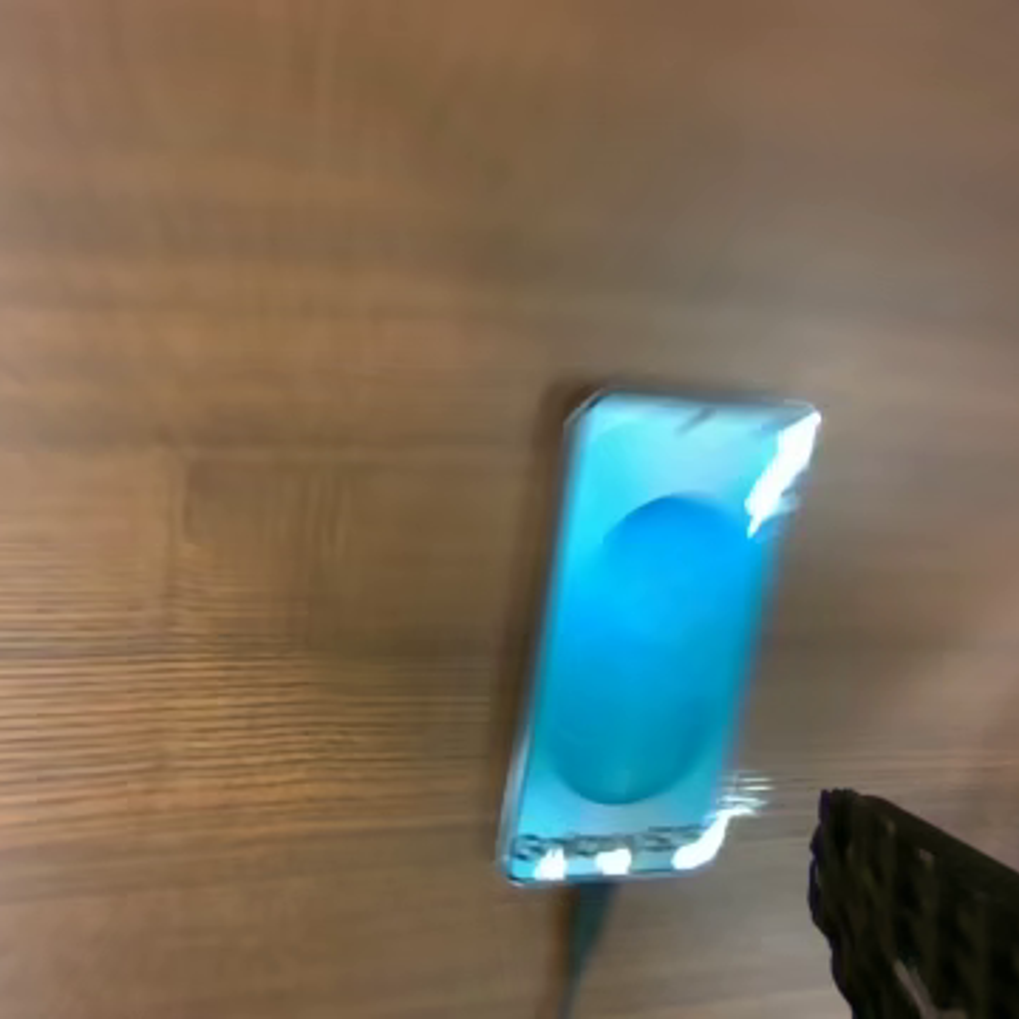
Operator: From the image, estimate how long the phone really is. No need to be exact.
Robot: about 6 inches
